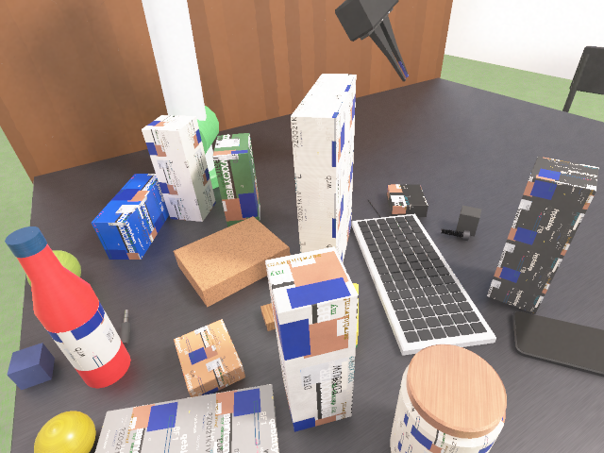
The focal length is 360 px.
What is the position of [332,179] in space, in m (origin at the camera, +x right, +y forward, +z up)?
(0.039, 0.465, 0.060)

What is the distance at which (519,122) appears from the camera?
1.114 metres

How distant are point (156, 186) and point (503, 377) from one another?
2.219ft

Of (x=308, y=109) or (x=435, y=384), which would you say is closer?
(x=435, y=384)

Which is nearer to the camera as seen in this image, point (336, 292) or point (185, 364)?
point (336, 292)

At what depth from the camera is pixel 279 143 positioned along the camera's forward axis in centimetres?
107.8

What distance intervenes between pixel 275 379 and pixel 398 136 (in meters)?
0.826

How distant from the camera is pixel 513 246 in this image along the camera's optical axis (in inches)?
19.69

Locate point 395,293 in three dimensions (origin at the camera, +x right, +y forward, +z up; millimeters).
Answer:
(145, 561, -102)

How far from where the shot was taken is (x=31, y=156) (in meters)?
0.962

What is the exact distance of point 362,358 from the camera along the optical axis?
493mm

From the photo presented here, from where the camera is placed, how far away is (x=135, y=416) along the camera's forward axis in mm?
422

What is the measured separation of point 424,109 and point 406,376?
1108 millimetres

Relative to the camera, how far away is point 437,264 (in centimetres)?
60.6

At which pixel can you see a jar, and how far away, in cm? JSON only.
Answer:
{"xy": [448, 403], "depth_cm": 30.0}

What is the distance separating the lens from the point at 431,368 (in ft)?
1.068

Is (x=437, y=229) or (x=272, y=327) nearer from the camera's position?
(x=272, y=327)

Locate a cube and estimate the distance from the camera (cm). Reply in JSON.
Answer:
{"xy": [31, 366], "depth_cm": 46.8}

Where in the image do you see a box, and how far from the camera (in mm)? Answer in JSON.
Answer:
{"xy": [543, 230], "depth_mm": 466}

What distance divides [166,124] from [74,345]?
419mm
